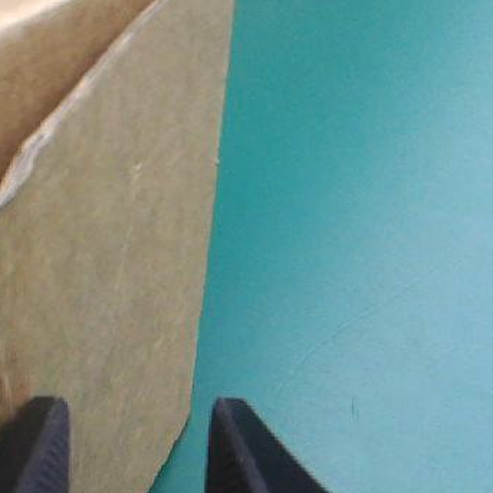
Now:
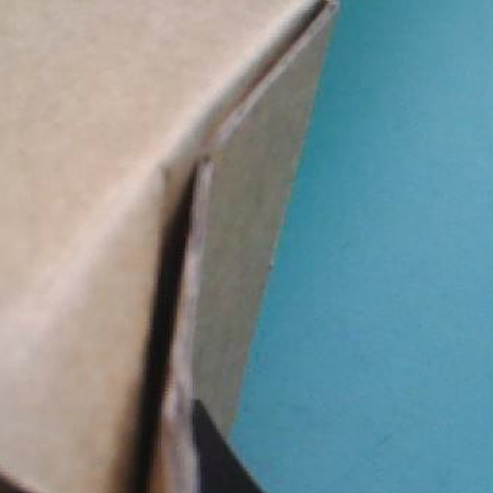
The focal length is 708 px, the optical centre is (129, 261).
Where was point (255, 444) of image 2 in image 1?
[230, 300]
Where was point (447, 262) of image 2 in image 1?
[424, 148]
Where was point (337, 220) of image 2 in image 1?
[327, 111]
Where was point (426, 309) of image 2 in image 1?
[397, 189]
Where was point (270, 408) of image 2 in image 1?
[247, 271]
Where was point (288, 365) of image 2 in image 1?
[267, 236]
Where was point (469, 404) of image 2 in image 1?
[423, 269]
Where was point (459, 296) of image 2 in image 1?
[430, 178]
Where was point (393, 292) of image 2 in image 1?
[369, 174]
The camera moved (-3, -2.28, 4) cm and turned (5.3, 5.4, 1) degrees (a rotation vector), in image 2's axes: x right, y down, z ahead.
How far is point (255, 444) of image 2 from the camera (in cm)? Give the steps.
Match in image 1: (230, 300)
Lens distortion: small
Without the rotation = (230, 300) rotated by (-5.3, -5.4, -1) degrees = (164, 364)
Disparity in x = 164 - 255 = -91 px
Pixels from centre = 164 - 129 = 35 px
Depth = (focal length * move right - pixels from centre * move ahead) / disparity = (708 * (-3) - 35 * 4) / (-91) = (-2124 - 140) / (-91) = -2264 / (-91) = 24.9 cm
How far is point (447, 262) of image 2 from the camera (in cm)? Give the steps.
Match in image 1: (424, 148)
Lens distortion: small
Without the rotation = (424, 148) rotated by (-5.3, -5.4, -1) degrees = (344, 213)
Disparity in x = 344 - 447 = -103 px
Pixels from centre = 344 - 129 = 215 px
Depth = (focal length * move right - pixels from centre * move ahead) / disparity = (708 * (-3) - 215 * 4) / (-103) = (-2124 - 860) / (-103) = -2984 / (-103) = 29.0 cm
